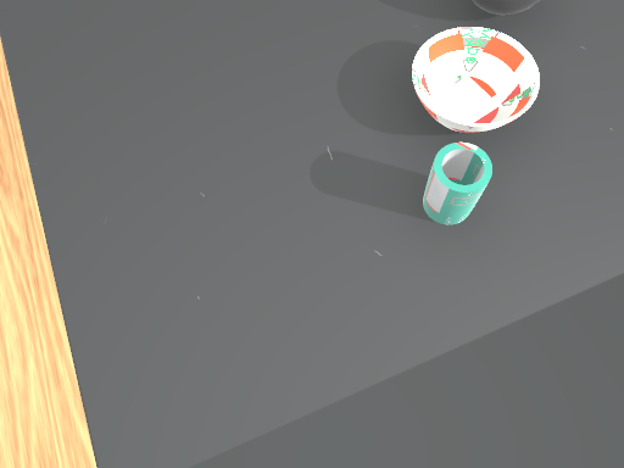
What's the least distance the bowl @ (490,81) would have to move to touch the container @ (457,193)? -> Approx. 23mm
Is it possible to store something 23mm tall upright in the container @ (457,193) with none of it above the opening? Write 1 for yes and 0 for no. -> 1
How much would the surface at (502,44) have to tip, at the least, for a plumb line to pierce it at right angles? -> Approx. 68°
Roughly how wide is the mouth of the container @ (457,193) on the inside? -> Approx. 23mm
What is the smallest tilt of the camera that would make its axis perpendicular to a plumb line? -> Approx. 67°
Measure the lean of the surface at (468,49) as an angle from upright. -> Approx. 28°
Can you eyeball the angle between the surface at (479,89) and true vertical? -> Approx. 90°
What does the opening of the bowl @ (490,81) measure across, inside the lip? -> Approx. 76mm
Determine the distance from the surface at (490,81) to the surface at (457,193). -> Approx. 122mm
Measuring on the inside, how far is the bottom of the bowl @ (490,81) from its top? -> Approx. 28mm
